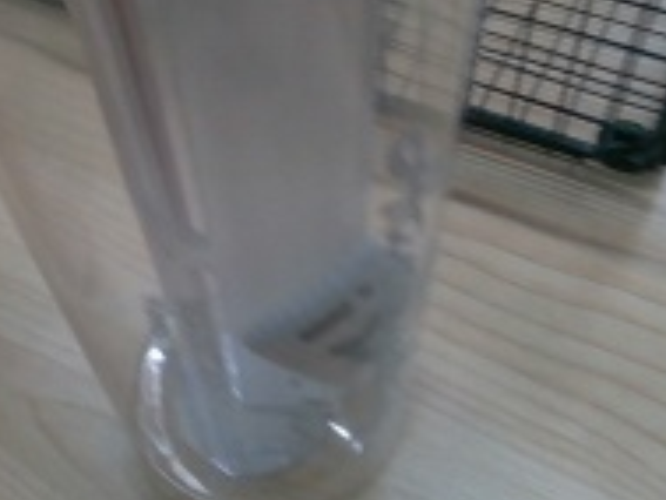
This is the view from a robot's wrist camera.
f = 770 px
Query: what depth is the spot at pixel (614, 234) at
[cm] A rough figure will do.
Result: 22
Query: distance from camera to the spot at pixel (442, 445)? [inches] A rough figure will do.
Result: 7
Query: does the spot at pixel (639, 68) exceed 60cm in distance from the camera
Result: No.
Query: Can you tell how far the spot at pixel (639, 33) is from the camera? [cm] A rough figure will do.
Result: 27
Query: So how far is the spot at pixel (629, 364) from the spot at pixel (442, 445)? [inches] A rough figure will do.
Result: 2
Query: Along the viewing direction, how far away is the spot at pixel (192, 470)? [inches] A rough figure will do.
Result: 7
